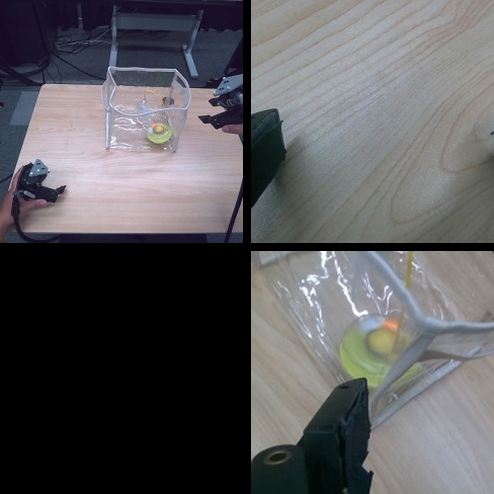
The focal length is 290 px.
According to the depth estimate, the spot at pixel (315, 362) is 0.353 metres from the camera.
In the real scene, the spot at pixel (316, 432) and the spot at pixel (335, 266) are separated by 0.366 metres, point to point.
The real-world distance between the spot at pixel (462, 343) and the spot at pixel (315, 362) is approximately 0.210 metres.
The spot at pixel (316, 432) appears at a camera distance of 0.069 metres.
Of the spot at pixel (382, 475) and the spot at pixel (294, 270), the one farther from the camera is the spot at pixel (294, 270).
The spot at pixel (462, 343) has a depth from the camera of 0.181 metres.
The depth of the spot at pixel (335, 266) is 0.400 metres.
